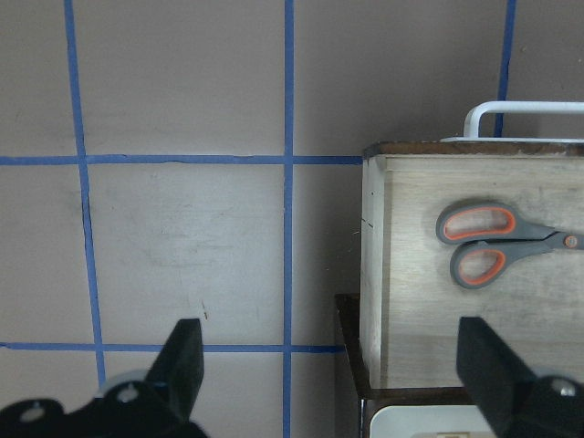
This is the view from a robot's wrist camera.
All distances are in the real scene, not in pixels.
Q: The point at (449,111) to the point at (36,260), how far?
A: 20.2 inches
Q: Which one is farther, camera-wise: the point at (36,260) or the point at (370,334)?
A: The point at (36,260)
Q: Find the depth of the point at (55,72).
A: 18.5 inches
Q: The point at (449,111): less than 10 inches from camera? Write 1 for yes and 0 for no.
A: 0
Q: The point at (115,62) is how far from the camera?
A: 18.4 inches
